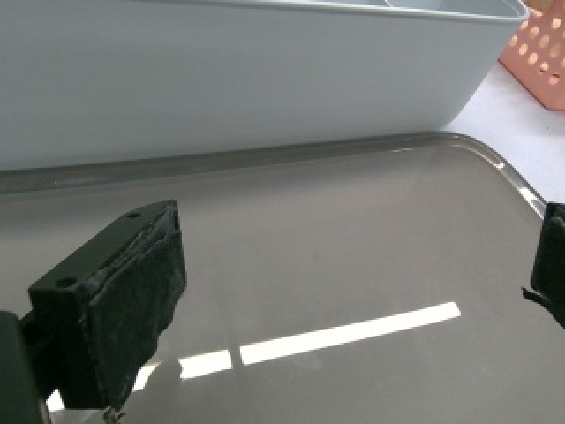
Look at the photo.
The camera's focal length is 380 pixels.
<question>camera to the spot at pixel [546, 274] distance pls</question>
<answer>3.2 inches.</answer>
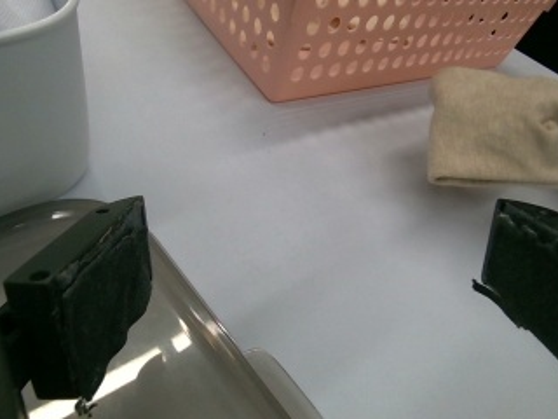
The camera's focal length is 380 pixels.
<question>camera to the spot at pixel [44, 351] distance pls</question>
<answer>2.4 inches.</answer>
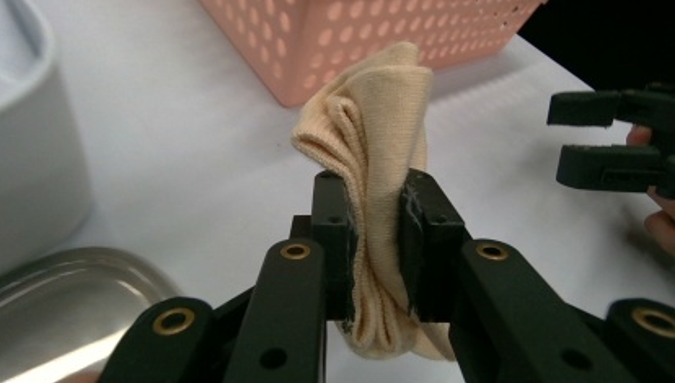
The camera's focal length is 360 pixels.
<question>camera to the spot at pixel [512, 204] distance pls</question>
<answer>9.6 inches.</answer>
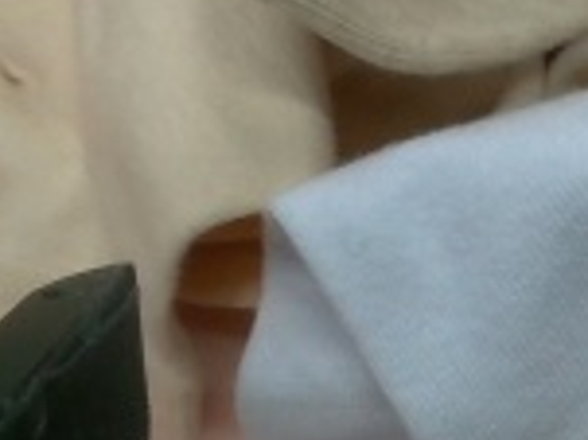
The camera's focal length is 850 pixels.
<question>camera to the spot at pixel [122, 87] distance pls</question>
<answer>5.3 inches.</answer>
